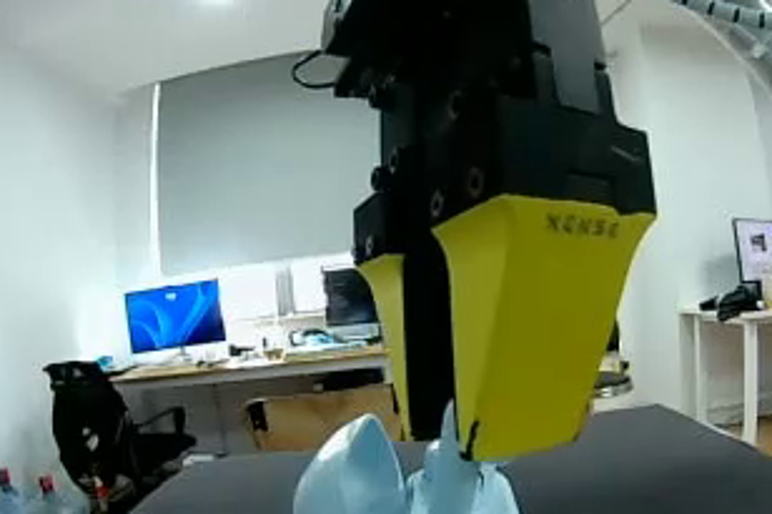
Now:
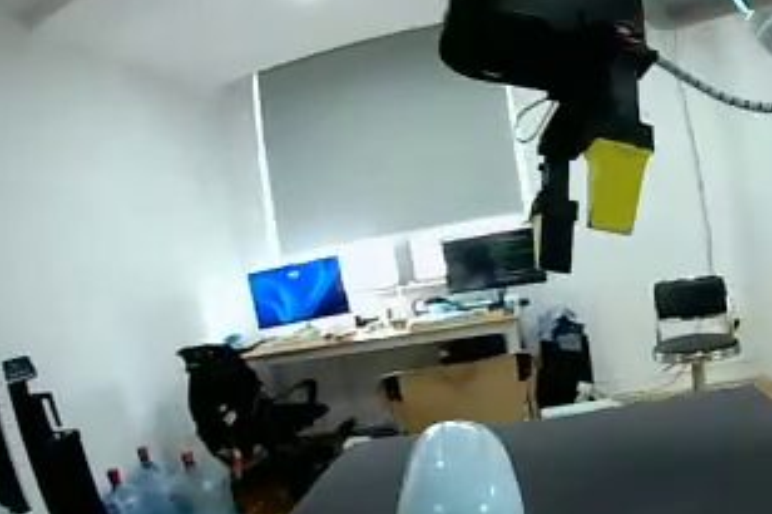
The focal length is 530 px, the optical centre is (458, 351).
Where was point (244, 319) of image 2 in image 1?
[117, 342]
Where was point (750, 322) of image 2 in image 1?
[641, 363]
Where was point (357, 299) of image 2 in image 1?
[233, 327]
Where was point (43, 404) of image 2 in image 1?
out of view
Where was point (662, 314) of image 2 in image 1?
hidden
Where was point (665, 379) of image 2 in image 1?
hidden
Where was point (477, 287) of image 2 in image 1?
[357, 320]
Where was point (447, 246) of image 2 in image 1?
[328, 277]
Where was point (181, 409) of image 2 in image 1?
[44, 431]
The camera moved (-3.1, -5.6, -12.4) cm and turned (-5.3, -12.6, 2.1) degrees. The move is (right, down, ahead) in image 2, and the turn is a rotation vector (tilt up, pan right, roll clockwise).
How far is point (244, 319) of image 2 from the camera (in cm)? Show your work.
Match in image 1: (117, 342)
Lens distortion: too large to triangulate
Depth ~ 312.6 cm
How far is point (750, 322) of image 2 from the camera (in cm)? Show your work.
Match in image 1: (641, 363)
Lens distortion: too large to triangulate
Depth ~ 267.9 cm
